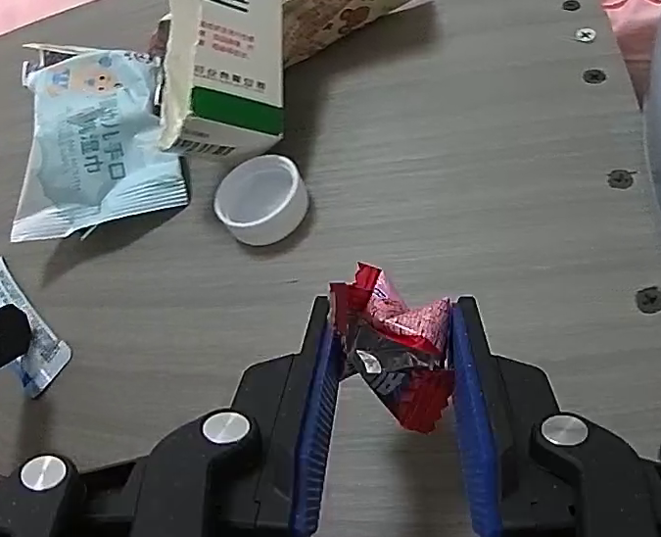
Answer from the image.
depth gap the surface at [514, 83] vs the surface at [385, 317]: 8.1 cm.
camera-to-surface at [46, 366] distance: 20.5 cm.
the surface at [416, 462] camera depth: 14.7 cm.
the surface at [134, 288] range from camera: 21.0 cm.
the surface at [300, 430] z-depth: 8.4 cm.
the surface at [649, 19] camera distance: 33.3 cm.
